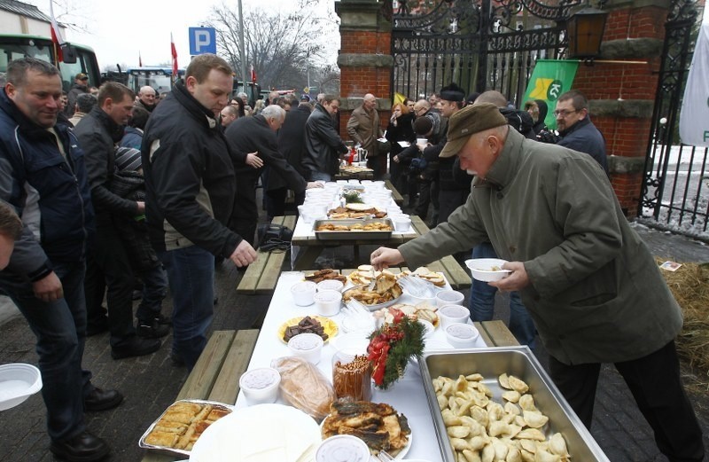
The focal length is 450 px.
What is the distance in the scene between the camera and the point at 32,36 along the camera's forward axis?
39.1 feet

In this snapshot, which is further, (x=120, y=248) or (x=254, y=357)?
(x=120, y=248)

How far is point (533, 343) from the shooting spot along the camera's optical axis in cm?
365

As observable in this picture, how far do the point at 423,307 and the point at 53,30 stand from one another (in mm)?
10361

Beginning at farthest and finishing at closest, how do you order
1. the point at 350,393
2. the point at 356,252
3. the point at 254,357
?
the point at 356,252, the point at 254,357, the point at 350,393

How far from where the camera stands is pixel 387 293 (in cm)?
277

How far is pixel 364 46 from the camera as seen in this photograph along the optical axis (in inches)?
357

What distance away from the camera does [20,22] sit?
30.0 m

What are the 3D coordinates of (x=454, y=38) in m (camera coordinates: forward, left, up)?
(9.14, -2.01, 3.87)

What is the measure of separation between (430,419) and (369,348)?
352mm

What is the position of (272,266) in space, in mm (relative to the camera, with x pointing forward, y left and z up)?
(4090, 738, -319)

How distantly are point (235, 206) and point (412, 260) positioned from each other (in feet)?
10.7

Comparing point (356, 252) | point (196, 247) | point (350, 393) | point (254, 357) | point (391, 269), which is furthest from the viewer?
point (356, 252)

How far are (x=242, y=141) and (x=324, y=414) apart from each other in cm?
450

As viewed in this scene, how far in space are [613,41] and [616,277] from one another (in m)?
6.13

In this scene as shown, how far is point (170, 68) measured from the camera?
26594 millimetres

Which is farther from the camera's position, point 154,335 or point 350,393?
point 154,335

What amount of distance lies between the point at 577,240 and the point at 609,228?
4.9 inches

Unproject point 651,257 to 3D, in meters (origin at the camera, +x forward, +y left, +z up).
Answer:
(2.09, -1.37, -0.12)

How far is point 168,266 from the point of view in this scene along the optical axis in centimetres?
310

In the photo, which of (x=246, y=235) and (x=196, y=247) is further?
(x=246, y=235)

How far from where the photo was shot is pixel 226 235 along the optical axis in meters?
2.76

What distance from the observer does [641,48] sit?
644 cm
